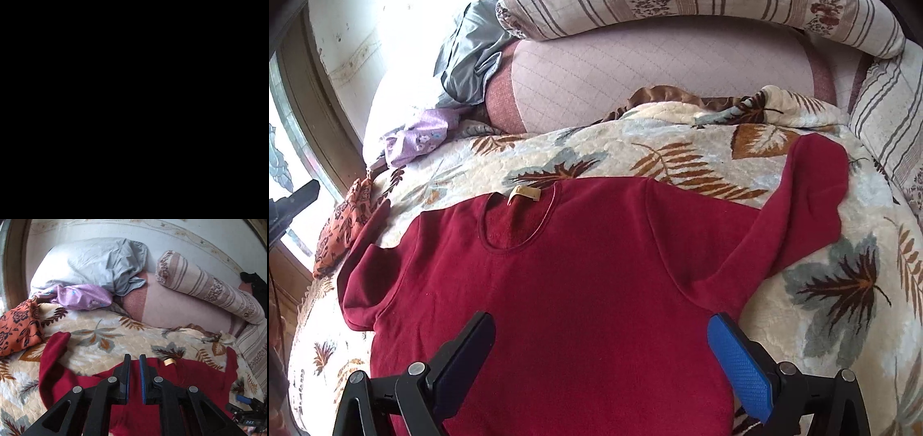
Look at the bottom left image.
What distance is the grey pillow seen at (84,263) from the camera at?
Roughly 17.1 in.
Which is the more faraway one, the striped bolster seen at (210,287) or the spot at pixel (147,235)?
The spot at pixel (147,235).
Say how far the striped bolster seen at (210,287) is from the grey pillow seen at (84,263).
Roughly 22.5 in.
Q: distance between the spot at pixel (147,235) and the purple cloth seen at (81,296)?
Roughly 22.5 in.
